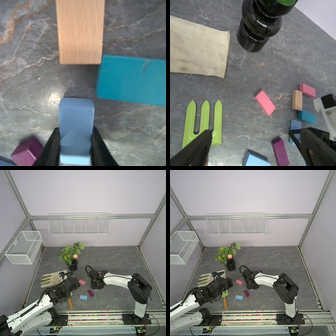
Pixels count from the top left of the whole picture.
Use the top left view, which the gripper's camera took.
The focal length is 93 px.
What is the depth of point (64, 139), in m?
0.085
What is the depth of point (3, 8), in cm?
7.4
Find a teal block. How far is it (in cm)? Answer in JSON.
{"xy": [144, 80], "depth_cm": 6.3}
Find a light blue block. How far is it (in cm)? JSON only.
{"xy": [76, 114], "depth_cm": 7.8}
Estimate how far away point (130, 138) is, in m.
0.094
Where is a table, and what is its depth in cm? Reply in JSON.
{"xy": [20, 92], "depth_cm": 9.4}
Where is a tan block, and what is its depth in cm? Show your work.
Position in the image: (80, 31)
Edges: (57, 32), (103, 32)
Span in the image = 103 − 57 = 46 px
Actual span ≈ 2.9 cm
Depth = focal length × actual span / span in the image = 93 × 2.9 / 46 = 5.9 cm
